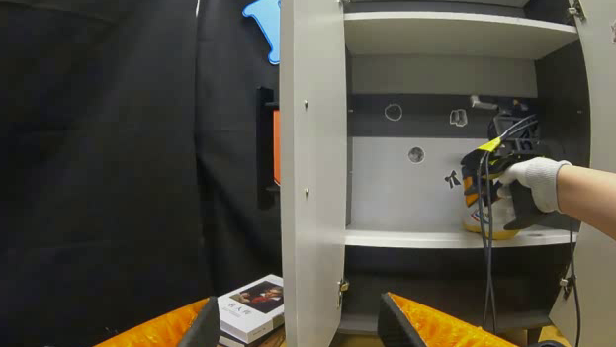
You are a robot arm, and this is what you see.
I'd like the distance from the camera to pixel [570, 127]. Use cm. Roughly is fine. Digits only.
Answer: 46
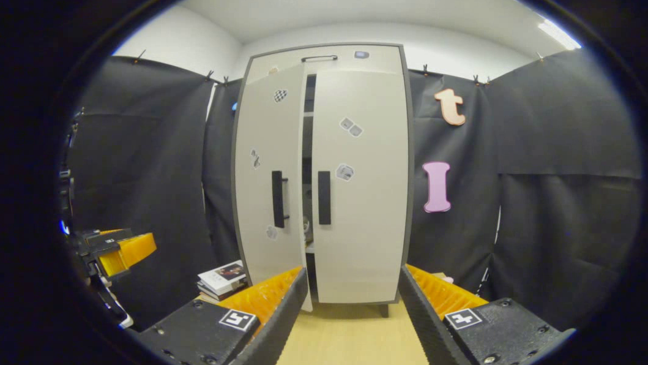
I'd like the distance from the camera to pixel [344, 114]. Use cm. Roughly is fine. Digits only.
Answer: 48
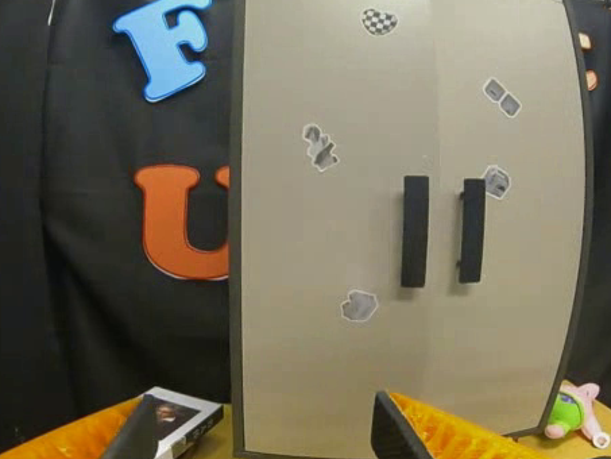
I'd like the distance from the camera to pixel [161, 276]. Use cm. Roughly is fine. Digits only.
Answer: 96
